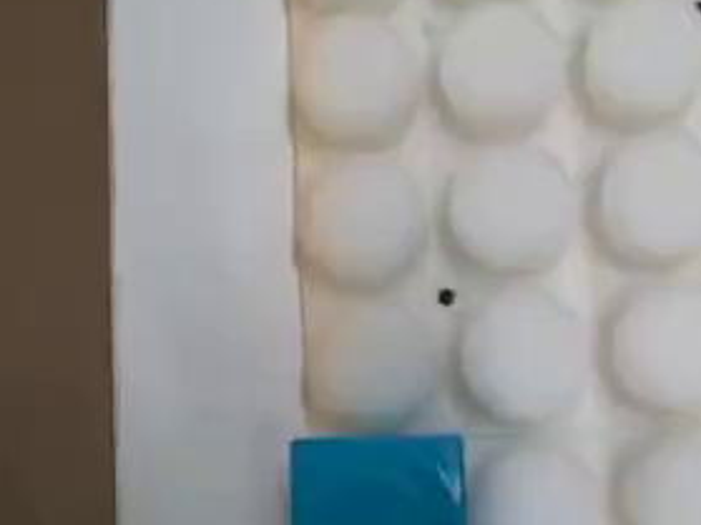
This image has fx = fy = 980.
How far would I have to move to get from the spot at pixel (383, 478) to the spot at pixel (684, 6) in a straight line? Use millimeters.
126 millimeters
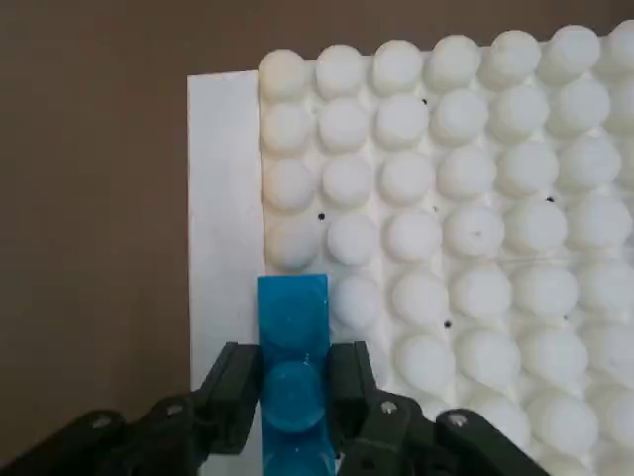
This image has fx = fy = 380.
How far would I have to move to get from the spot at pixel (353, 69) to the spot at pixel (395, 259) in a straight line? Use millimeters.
104 millimeters
